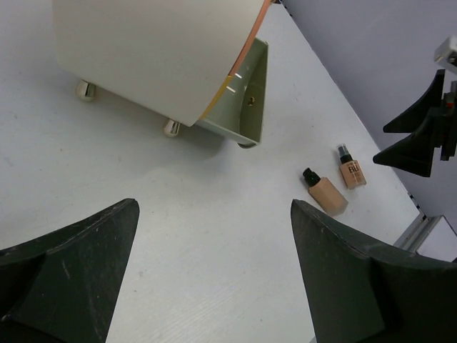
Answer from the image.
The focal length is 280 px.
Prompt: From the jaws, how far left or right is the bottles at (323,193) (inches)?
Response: That's 7.2in to the right.

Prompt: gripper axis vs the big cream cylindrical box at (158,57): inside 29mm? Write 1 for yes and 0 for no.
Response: 0

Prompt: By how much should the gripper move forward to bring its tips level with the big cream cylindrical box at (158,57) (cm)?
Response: 16.2cm forward.

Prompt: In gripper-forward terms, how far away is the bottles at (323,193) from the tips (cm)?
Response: About 21.1cm.

